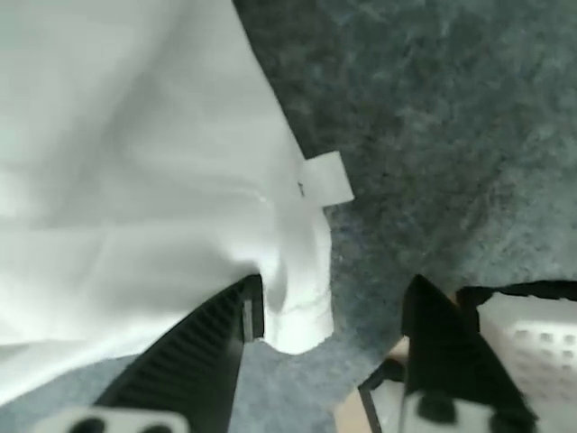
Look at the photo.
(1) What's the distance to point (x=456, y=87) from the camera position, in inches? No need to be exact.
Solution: 5 in
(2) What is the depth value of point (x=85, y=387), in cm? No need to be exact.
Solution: 15 cm
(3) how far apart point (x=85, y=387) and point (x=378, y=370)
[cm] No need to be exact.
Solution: 11 cm
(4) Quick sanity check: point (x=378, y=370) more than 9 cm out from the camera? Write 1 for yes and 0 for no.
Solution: 1
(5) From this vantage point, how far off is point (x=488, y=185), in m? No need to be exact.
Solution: 0.13 m
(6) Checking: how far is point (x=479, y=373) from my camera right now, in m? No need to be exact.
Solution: 0.10 m
